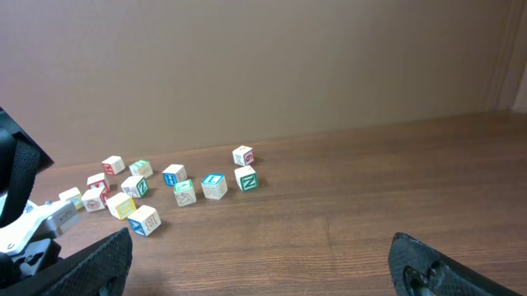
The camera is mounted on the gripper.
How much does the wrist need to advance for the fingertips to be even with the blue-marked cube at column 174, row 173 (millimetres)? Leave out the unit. 354
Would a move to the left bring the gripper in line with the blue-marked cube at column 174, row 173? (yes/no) Yes
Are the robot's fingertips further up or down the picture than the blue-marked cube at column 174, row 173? Down
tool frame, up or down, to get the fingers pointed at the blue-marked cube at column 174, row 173 down
